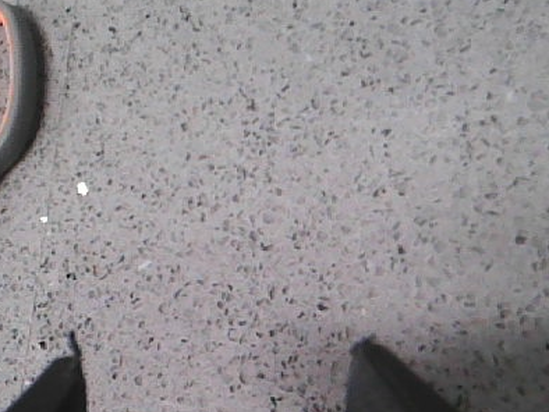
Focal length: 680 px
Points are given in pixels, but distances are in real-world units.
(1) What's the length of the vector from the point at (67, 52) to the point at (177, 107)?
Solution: Looks like 5.9 cm.
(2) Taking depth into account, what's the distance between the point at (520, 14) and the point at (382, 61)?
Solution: About 4.0 cm, straight-line.
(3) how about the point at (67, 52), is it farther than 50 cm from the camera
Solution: No.
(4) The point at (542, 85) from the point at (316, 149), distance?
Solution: I get 6.4 cm.
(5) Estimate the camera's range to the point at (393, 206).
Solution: 19.9 cm, roughly.
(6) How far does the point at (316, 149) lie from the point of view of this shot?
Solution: Roughly 21.3 cm.
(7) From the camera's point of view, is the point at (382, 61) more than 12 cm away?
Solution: Yes.
